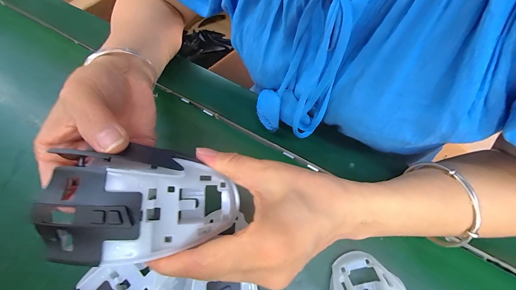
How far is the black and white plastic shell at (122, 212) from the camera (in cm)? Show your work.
Endpoints: (31, 209), (239, 197)
Physical size ≈ 13.0 cm
Size in pixels = √((239 - 31)² + (209 - 197)²) = 208 px
Focal length ≈ 230 px
Distance from the camera = focal length · physical size / size in pixels = 230 · 13.0 / 208 = 14.4 cm
